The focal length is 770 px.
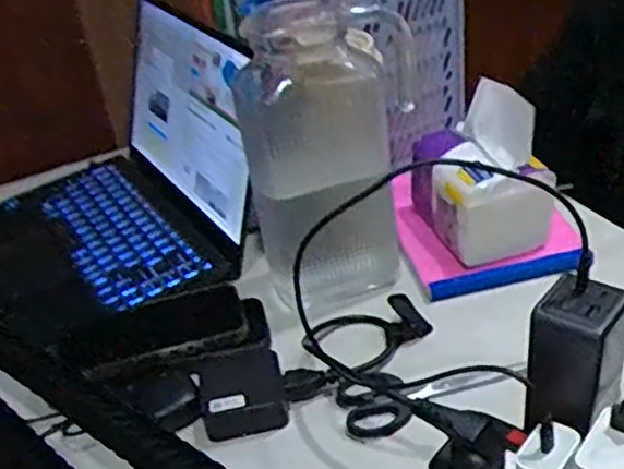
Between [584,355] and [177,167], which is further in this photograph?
[177,167]

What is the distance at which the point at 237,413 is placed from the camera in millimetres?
599

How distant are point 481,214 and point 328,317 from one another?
172 millimetres

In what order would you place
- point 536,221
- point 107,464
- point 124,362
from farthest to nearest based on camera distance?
point 536,221, point 124,362, point 107,464

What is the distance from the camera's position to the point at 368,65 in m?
0.68

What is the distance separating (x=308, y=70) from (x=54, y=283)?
0.35 m

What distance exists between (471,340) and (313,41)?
29.4cm

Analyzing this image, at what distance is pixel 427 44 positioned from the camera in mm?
863

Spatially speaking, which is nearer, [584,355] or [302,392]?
[584,355]

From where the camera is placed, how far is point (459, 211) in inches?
27.93

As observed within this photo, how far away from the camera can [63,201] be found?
0.93 m

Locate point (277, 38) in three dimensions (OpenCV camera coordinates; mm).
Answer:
(-27, -159, 652)

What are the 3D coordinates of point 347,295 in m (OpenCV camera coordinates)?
(0.035, 0.059, 0.741)

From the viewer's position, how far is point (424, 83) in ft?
2.90

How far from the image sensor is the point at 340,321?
2.301 feet

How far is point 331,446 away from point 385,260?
0.748 ft

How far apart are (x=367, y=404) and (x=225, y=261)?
0.25m

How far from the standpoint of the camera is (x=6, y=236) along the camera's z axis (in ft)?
3.07

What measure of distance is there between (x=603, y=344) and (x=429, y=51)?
1.617 feet

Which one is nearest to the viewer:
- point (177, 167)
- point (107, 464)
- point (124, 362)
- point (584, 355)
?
point (584, 355)

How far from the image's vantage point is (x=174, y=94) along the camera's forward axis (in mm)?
915

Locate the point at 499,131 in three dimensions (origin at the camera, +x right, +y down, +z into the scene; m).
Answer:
(0.176, -0.096, 0.725)
